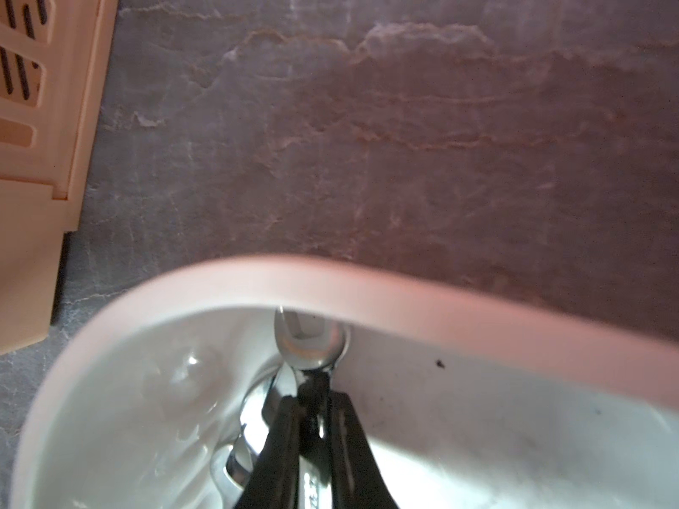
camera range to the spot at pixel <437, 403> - 4 in
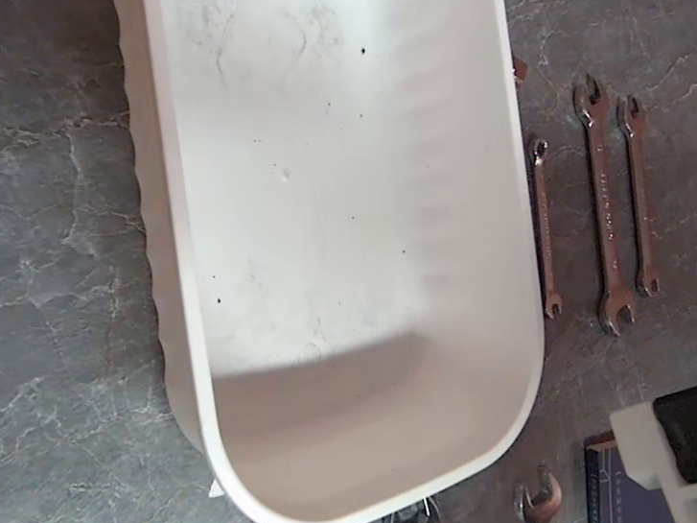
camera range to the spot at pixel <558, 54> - 17 in
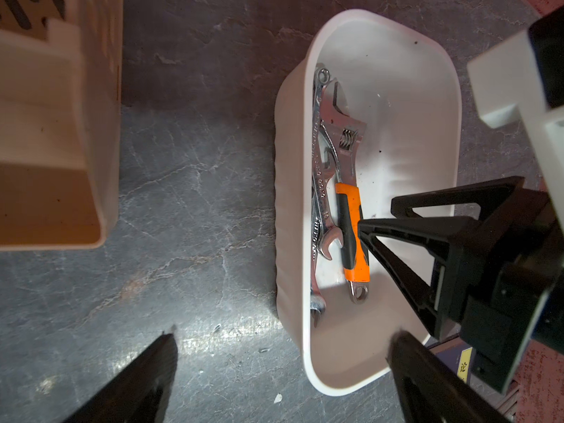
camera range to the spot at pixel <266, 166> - 8 in
